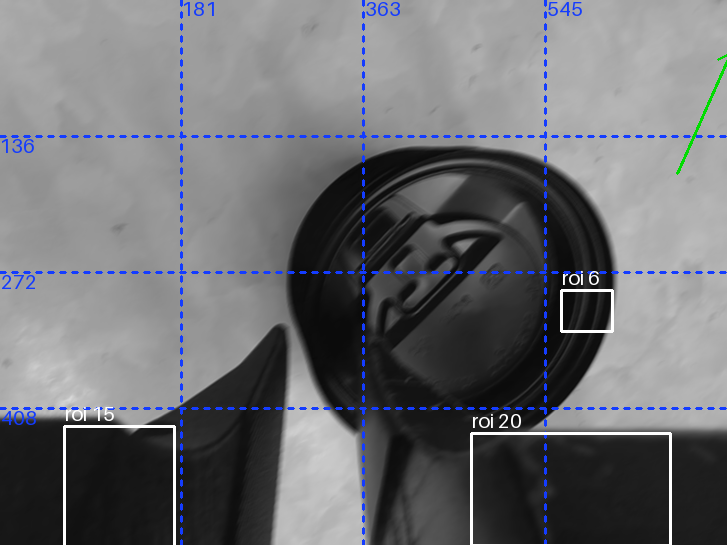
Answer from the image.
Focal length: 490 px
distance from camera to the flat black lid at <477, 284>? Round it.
Estimated at 6 inches.

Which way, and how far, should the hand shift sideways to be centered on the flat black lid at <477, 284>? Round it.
Around 2 inches to the right.

